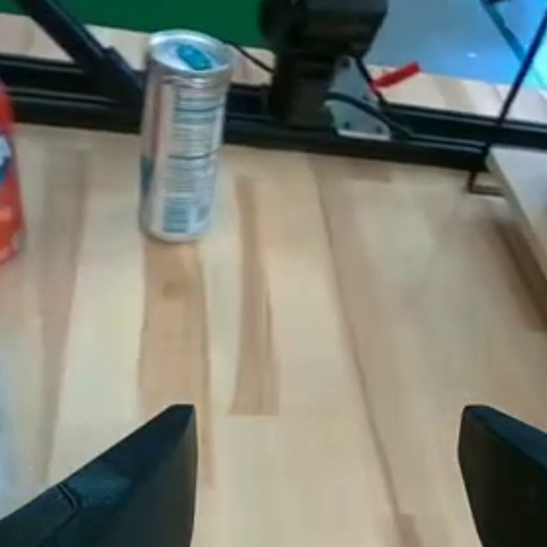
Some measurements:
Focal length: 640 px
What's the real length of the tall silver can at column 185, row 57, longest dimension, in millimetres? 138 millimetres.
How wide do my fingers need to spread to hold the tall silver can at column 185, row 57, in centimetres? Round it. About 5 centimetres.
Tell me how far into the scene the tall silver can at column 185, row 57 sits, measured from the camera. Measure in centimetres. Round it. The camera is 38 centimetres from the tall silver can at column 185, row 57.
